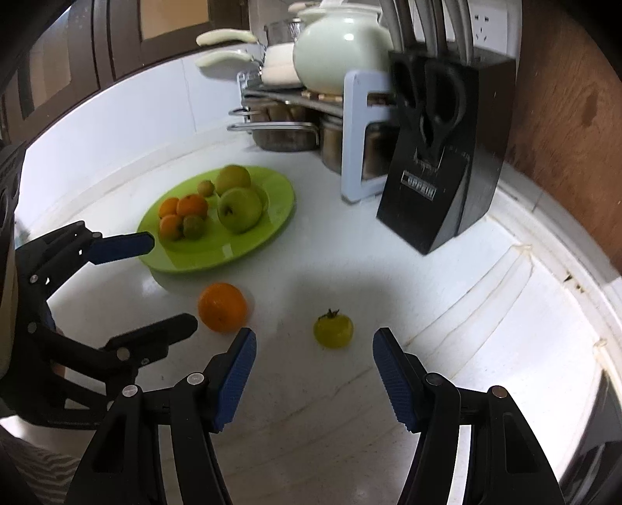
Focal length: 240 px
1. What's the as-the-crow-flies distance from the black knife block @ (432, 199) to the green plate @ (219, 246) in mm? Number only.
228
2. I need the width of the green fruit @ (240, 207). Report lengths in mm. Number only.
50
